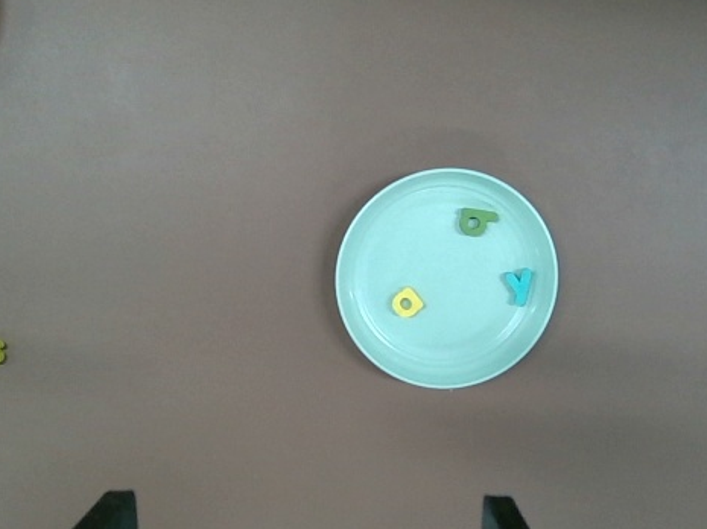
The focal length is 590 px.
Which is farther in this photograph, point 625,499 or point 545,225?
point 625,499

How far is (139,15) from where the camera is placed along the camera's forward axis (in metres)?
0.527

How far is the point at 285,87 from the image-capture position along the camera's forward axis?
532mm

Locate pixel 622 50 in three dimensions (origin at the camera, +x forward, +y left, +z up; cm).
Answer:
(52.4, -23.7, 18.8)

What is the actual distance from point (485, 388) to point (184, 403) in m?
0.293

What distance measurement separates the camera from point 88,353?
1.849 ft

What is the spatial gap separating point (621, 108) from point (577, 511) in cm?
38.9

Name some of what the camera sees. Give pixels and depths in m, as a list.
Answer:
- dark green letter [476,222]: 0.536 m
- green plate [449,338]: 0.550 m
- yellow letter [408,301]: 0.545 m

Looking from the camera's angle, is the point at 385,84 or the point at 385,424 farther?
the point at 385,424

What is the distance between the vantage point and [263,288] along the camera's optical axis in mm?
553

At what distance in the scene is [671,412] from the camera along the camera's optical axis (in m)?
0.560

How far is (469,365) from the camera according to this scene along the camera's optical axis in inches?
21.53

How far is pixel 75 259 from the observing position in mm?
553

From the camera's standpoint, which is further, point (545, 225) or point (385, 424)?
point (385, 424)

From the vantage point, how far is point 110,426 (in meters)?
0.572

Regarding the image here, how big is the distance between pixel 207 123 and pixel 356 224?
163mm

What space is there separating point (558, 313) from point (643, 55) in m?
0.241

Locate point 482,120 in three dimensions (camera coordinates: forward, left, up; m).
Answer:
(0.533, -0.116, 0.128)
